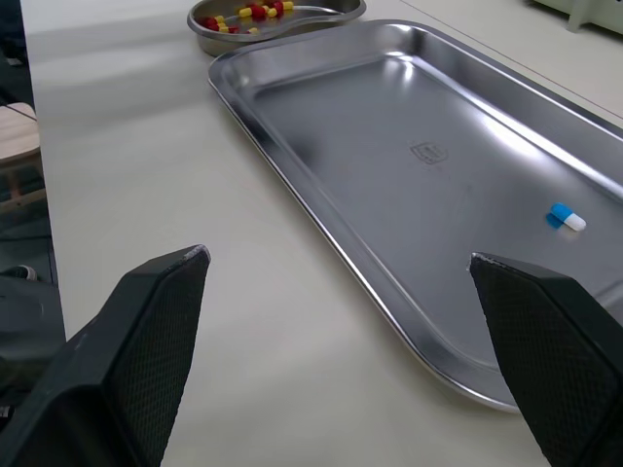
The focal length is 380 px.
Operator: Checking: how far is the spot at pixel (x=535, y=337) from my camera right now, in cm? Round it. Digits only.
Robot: 7
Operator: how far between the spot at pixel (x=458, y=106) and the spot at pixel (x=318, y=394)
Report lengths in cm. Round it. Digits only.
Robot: 25
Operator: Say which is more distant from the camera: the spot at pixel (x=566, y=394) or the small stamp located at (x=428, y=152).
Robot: small stamp located at (x=428, y=152)
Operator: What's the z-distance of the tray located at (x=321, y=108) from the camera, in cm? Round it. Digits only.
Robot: 29
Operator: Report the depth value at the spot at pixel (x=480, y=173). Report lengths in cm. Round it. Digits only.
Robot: 24
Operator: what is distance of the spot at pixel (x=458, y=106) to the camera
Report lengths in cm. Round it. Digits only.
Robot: 29
